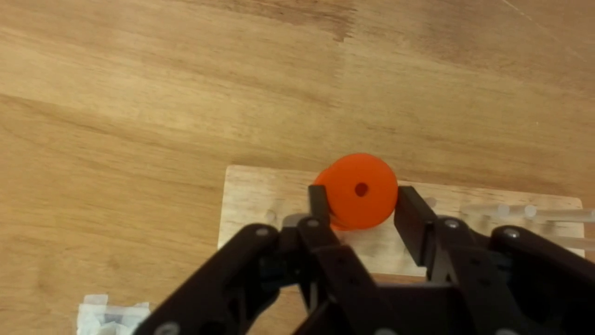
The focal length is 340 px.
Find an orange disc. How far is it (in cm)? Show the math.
Pixel: (358, 179)
Edges: (344, 156), (374, 226)
Size in pixels = √((374 - 344)² + (226 - 156)²) = 76 px
True size ≈ 3.6 cm
Distance from the camera = focal length × true size / size in pixels = 340 × 3.6 / 76 = 16.1 cm
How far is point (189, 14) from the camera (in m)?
0.21
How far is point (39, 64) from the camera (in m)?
0.20
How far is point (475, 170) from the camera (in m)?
0.22
